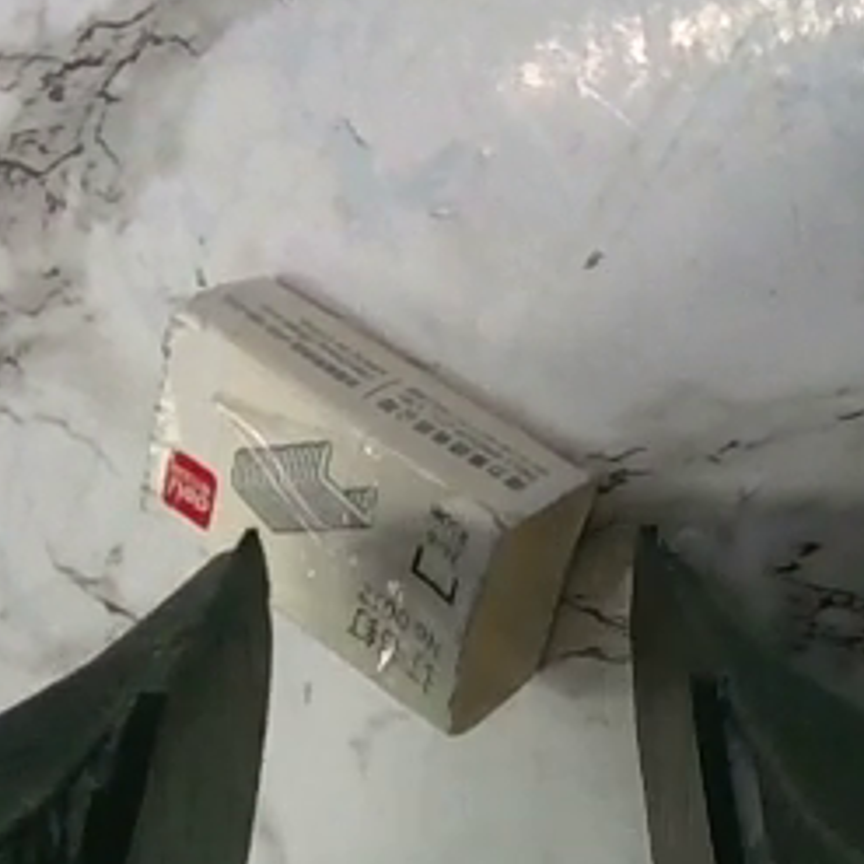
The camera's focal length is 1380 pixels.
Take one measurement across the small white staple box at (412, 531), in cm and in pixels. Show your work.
Real size ~ 5.6 cm
Opposite edges: (169, 364), (547, 624)
Apparent size = sqrt((547 - 169)**2 + (624 - 364)**2) = 459 px
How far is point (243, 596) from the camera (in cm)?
13.4
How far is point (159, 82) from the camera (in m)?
0.183
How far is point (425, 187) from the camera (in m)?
0.160
